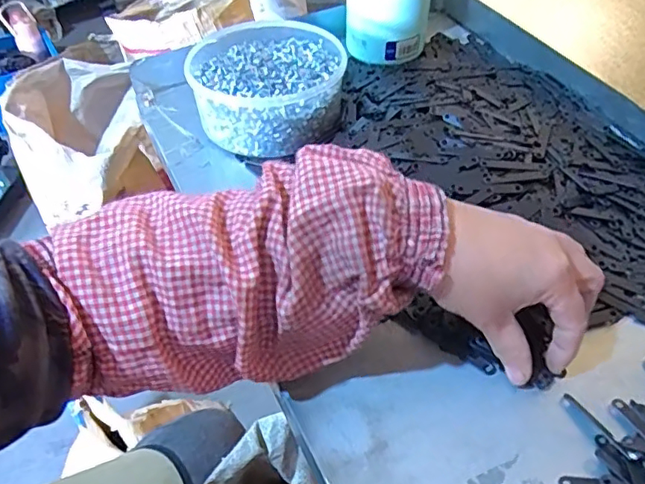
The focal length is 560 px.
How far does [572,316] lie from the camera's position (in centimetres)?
32.7

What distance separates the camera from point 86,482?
0.581 meters

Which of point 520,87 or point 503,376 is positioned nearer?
point 503,376

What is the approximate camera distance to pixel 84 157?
3.256 ft

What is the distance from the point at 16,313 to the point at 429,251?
209 millimetres

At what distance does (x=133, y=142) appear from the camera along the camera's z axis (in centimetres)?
108.5

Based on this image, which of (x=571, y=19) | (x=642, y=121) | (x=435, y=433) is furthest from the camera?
(x=571, y=19)

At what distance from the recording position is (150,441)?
25.36 inches

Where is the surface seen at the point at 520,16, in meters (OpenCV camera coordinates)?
(0.542, -0.619, 1.532)

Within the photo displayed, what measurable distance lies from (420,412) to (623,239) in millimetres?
218

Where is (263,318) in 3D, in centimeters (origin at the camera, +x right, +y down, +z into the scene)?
(-3.4, 4.4, 32.2)

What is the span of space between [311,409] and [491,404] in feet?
0.373

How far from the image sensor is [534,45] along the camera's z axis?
63.2 centimetres

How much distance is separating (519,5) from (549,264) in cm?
145.9

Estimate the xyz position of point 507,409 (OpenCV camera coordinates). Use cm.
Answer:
(11.6, 10.5, 35.2)

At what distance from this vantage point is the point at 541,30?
150.5 cm

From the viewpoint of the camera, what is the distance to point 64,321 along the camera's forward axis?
0.929ft

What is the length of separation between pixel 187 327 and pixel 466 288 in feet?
0.515

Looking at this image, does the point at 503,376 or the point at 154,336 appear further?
the point at 503,376

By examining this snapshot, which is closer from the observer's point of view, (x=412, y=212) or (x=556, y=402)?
(x=412, y=212)

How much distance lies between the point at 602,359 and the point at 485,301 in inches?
4.60

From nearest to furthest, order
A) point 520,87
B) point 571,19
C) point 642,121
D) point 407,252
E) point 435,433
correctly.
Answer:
point 407,252, point 435,433, point 642,121, point 520,87, point 571,19

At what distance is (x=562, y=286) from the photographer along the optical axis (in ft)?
1.030
